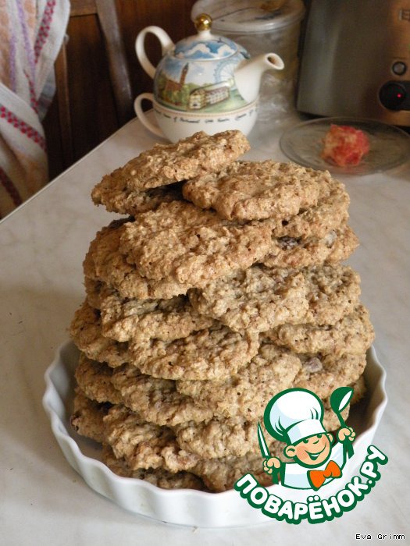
(1) Guess how far the ceramic teapot seen at (201, 83) is from the lens.
Solution: About 108.9 cm
(2) Guess how far the white ceramic plate seen at (186, 498) is from the lens.
Solution: About 60.3 cm
(3) Guess how far the teapot lid is from the lens.
Solution: About 110.2 cm
(4) Guess how far the spot at pixel (397, 40) is from the lens.
Solution: About 113.7 cm
(5) Guess how far the spot at pixel (384, 107) is from the lens.
Solution: About 119.3 cm
